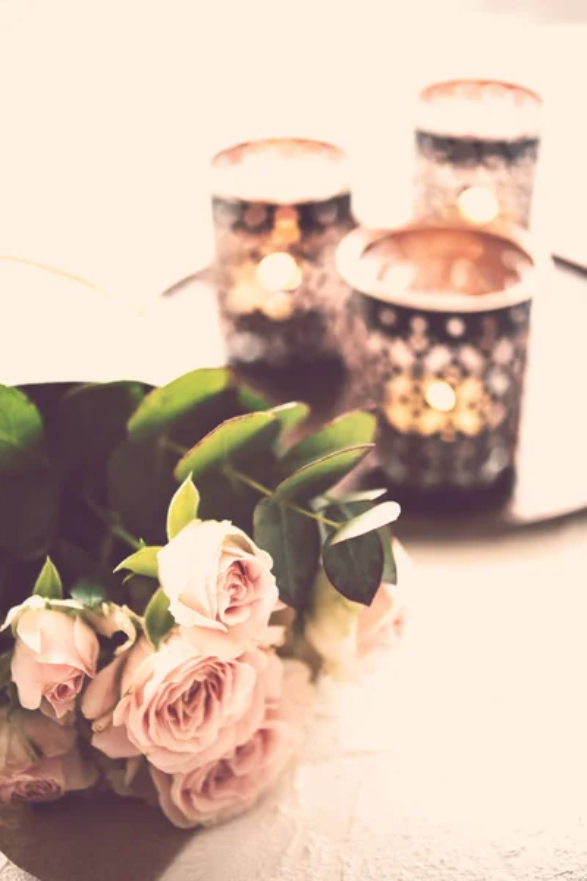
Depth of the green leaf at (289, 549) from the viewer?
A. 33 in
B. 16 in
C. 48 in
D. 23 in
B.
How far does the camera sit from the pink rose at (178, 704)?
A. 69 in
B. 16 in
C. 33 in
B.
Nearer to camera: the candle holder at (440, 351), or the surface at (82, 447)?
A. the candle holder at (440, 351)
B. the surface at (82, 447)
B.
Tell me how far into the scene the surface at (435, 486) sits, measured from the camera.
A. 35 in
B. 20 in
B.
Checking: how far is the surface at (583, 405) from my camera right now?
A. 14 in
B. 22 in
B.
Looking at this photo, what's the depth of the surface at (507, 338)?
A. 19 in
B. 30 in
A.
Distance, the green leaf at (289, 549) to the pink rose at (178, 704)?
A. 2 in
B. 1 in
A.
